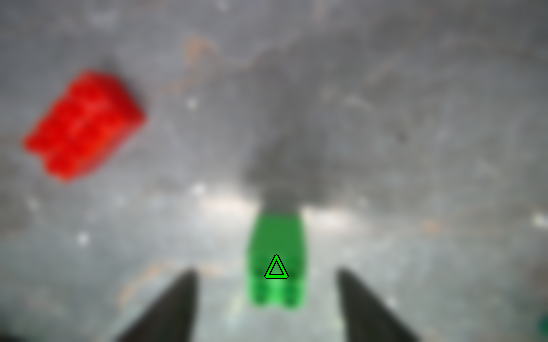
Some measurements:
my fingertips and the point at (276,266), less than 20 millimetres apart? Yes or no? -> yes
